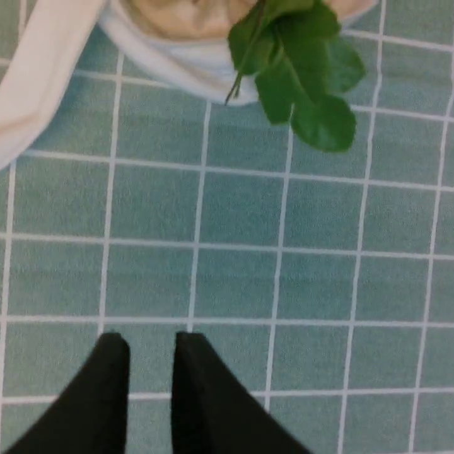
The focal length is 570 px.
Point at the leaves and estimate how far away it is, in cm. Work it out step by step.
Position in the image: (298, 75)
Edges: (236, 76), (363, 76)
Size in pixels = 363 - 236 = 127 px
Actual size ≈ 4.9 cm
Distance = focal length * actual size / size in pixels = 570 * 4.9 / 127 = 22.0 cm
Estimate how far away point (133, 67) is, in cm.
27.8
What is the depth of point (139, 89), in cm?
27.9
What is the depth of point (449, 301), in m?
0.33
